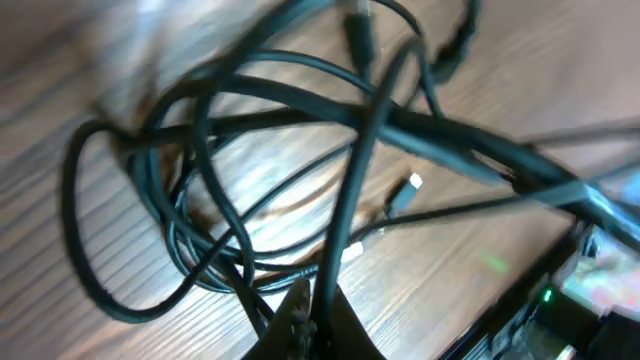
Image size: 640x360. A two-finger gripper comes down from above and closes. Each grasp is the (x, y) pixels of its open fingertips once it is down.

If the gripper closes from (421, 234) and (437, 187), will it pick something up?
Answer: Yes

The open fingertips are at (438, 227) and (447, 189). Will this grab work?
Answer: Yes

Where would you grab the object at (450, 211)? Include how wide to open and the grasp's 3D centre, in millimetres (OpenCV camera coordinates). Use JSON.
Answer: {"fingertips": [[429, 226], [440, 194]], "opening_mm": 28, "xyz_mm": [90, 24, 256]}

